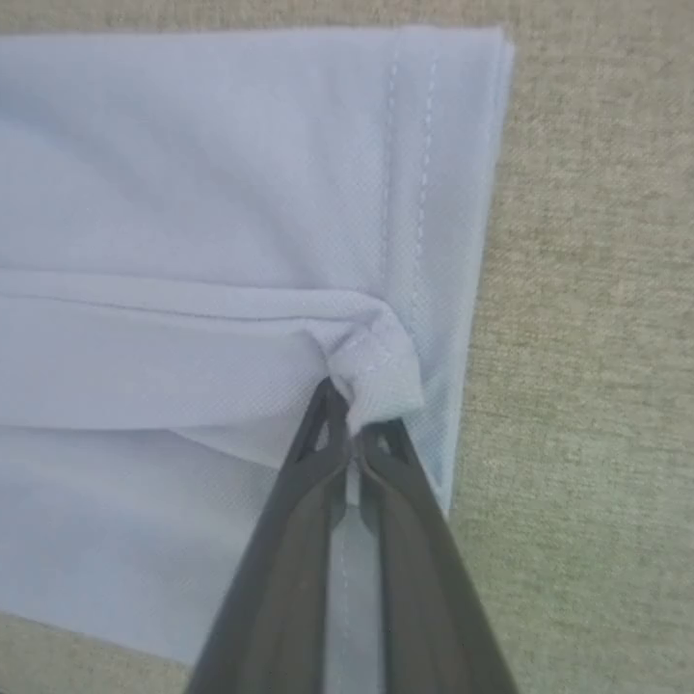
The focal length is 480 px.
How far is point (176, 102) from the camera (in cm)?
9.7
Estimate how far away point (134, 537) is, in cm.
11.9
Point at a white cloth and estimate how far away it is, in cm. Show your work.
Position in the image: (74, 237)
Endpoints: (114, 36), (114, 641)
Apparent span = 641 - 36 = 605 px
Real span: about 14.9 cm
Distance = focal length * real span / apparent span = 480 * 14.9 / 605 = 11.8 cm
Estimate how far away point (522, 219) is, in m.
0.093
